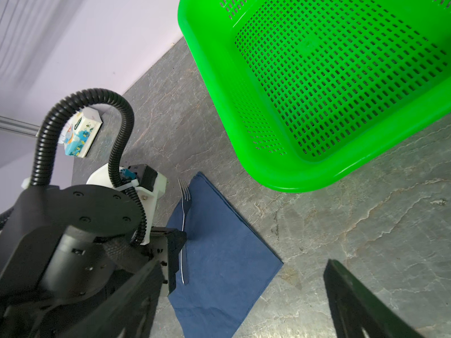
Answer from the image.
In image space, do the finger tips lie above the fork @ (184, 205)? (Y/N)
N.
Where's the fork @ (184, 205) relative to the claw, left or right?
Aligning the TCP with the fork @ (184, 205) requires a shift to the left.
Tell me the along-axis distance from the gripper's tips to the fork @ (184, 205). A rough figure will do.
Looking down the gripper's axis, the fingertips are behind the fork @ (184, 205) by 22 centimeters.
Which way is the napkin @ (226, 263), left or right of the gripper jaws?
For alignment with the napkin @ (226, 263), the direction of travel is left.
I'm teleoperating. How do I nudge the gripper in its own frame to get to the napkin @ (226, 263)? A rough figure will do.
In the gripper's own frame, the offset from the fingertips to the napkin @ (226, 263) is 2 centimeters left, 17 centimeters down and 13 centimeters forward.
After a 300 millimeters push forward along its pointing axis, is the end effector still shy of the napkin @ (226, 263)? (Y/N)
N
